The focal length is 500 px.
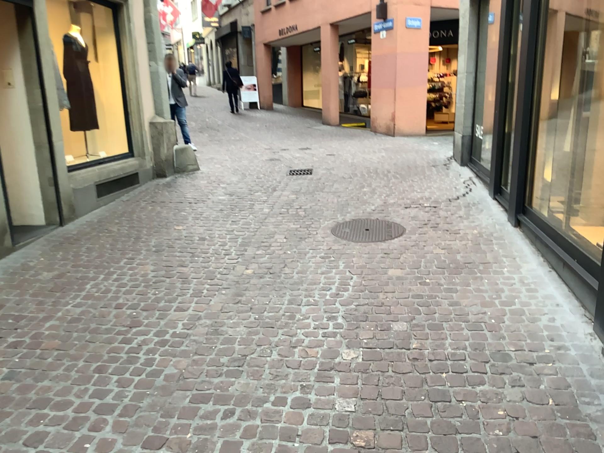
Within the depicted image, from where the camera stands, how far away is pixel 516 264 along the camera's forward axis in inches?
146

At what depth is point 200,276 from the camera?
12.7 ft

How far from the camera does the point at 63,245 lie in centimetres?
460

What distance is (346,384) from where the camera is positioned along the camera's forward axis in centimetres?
248

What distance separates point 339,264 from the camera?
13.1ft

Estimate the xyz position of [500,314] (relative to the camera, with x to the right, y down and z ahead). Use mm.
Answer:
(1226, 525, 3012)

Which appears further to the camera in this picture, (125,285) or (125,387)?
(125,285)

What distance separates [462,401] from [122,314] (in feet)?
7.17

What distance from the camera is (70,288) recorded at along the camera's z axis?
12.2 ft

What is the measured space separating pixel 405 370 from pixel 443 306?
0.75 meters

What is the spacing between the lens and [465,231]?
4.53m

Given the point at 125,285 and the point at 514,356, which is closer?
the point at 514,356

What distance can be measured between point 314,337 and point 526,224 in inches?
97.6

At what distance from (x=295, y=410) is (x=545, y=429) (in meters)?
1.07

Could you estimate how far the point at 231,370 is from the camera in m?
2.65

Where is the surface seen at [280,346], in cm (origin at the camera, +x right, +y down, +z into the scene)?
(-9, 69, 285)

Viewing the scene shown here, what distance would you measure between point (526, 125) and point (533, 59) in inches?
21.5

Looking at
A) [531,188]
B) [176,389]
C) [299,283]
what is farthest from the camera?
[531,188]

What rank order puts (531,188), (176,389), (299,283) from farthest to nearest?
1. (531,188)
2. (299,283)
3. (176,389)

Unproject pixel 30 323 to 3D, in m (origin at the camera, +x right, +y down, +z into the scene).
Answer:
(-1.72, 0.62, 3.22)

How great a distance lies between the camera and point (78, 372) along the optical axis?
267 cm

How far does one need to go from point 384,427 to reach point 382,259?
1.96 metres
